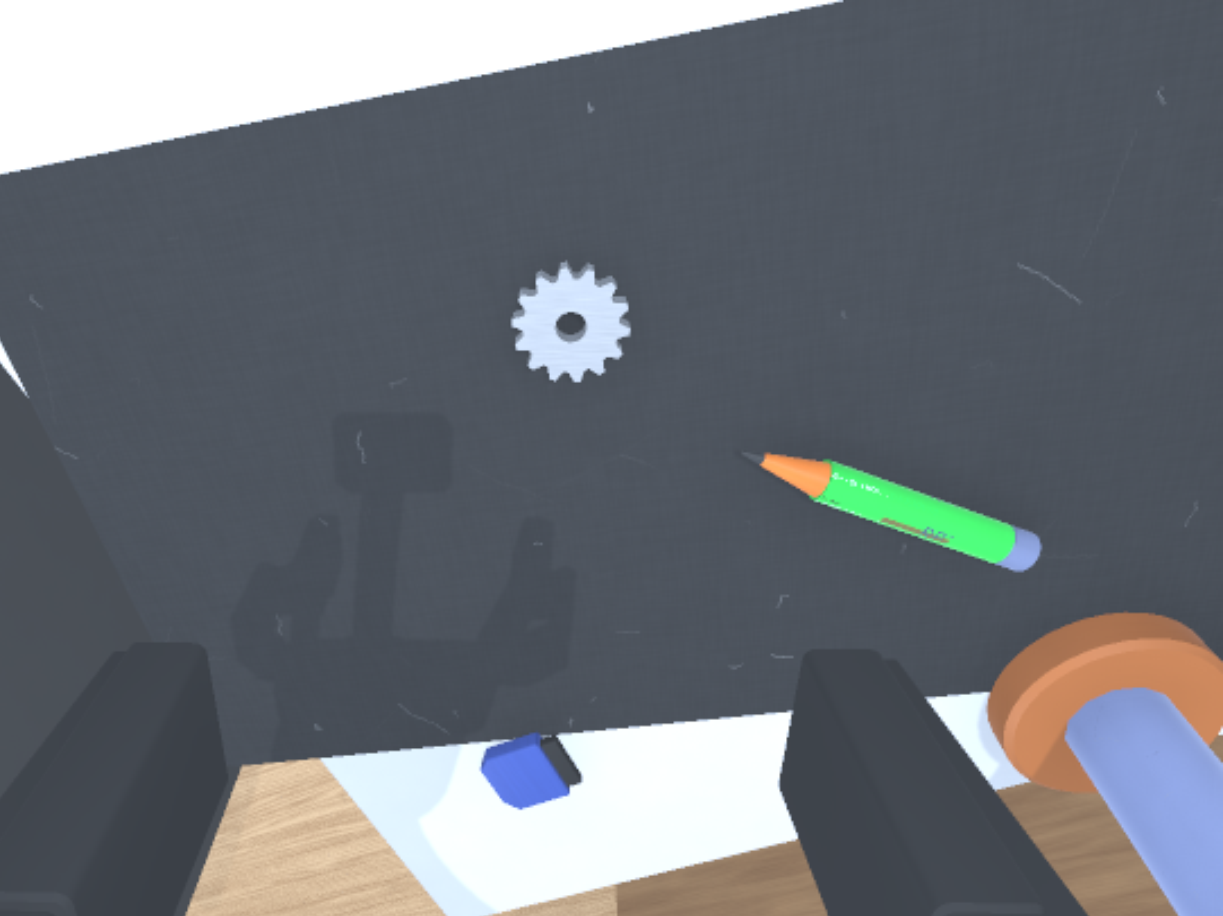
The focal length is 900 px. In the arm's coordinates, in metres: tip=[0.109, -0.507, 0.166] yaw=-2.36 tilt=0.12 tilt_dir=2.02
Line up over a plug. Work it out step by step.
Plug: at (530, 770)
Where the gripper would land: (534, 220)
Error right in the picture ~ 0.004 m
Error up in the picture ~ -0.250 m
Picture right, in the arm's axes = (cos(yaw), sin(yaw)) = (cos(-2.36), sin(-2.36)) = (-0.710, -0.704)
Picture up, in the arm's axes = (-sin(yaw), cos(yaw)) = (0.704, -0.710)
Move = error right * picture right + error up * picture up = 0.004 * (-0.710, -0.704) + (-0.250) * (0.704, -0.710) = (-0.179, 0.175) m
Goal = tip + move = (0.109, -0.507) + (-0.179, 0.175) = (-0.070, -0.332) m
Length of the move = sqrt((-0.179)**2 + 0.175**2) = 0.250 m
Lined up before the move (within 0.02 m)? 0.250 >= 0.02, so no
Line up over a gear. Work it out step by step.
Gear: at (579, 301)
Where the gripper would land: (534, 220)
Error right in the picture ~ 0.016 m
Error up in the picture ~ -0.025 m
Picture right, in the arm's axes = (cos(yaw), sin(yaw)) = (cos(-2.36), sin(-2.36)) = (-0.710, -0.704)
Picture up, in the arm's axes = (-sin(yaw), cos(yaw)) = (0.704, -0.710)
Move = error right * picture right + error up * picture up = 0.016 * (-0.710, -0.704) + (-0.025) * (0.704, -0.710) = (-0.029, 0.006) m
Goal = tip + move = (0.109, -0.507) + (-0.029, 0.006) = (0.080, -0.501) m
Length of the move = sqrt((-0.029)**2 + 0.006**2) = 0.030 m
Lined up before the move (within 0.02 m)? 0.030 >= 0.02, so no
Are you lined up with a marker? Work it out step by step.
Marker: at (905, 510)
Where the gripper would land: (534, 220)
Error right in the picture ~ 0.140 m
Error up in the picture ~ -0.098 m
Picture right, in the arm's axes = (cos(yaw), sin(yaw)) = (cos(-2.36), sin(-2.36)) = (-0.710, -0.704)
Picture up, in the arm's axes = (-sin(yaw), cos(yaw)) = (0.704, -0.710)
Move = error right * picture right + error up * picture up = 0.140 * (-0.710, -0.704) + (-0.098) * (0.704, -0.710) = (-0.168, -0.029) m
Goal = tip + move = (0.109, -0.507) + (-0.168, -0.029) = (-0.059, -0.536) m
Length of the move = sqrt((-0.168)**2 + (-0.029)**2) = 0.170 m
Lined up (within 0.02 m)? 0.170 >= 0.02, so no
